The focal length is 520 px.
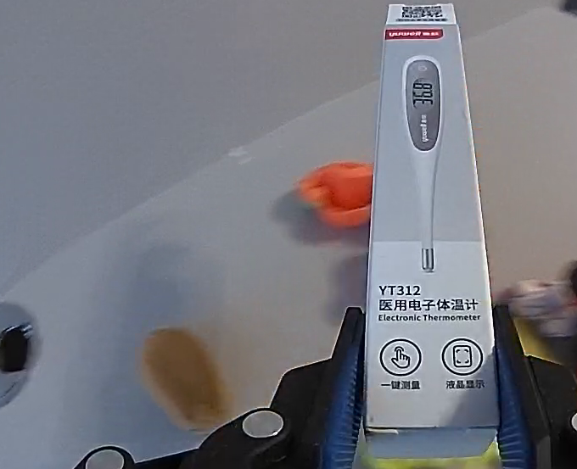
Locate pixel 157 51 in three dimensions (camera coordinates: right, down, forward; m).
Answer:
(-0.073, -0.093, 0.259)

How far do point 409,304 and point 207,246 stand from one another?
0.190 meters

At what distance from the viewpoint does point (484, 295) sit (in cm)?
10.3

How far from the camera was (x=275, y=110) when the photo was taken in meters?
0.338

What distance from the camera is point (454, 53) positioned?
0.506 ft

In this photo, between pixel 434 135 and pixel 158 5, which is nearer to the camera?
pixel 434 135

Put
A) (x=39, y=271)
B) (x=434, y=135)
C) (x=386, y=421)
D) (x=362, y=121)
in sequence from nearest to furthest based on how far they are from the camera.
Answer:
(x=386, y=421), (x=434, y=135), (x=39, y=271), (x=362, y=121)

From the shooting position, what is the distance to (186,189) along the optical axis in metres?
0.315

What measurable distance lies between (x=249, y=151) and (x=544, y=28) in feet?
1.078

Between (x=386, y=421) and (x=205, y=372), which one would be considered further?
(x=205, y=372)

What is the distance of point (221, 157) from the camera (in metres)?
0.330

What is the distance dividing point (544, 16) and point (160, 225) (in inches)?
16.99

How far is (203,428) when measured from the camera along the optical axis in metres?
0.190

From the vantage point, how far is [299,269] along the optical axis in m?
0.265

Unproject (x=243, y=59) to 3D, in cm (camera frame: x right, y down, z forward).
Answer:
(-3.0, -10.1, 29.7)

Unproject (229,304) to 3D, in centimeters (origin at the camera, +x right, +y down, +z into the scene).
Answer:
(-3.0, 3.4, 25.4)

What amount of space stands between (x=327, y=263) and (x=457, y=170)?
0.147m

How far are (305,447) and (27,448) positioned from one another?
194mm

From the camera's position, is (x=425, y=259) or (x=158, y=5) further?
(x=158, y=5)

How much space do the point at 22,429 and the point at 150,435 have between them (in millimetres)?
70

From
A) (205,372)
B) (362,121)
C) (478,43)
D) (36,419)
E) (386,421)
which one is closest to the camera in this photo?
(386,421)

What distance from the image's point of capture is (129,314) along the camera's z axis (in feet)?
0.841

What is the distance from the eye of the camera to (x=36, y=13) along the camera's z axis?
205mm
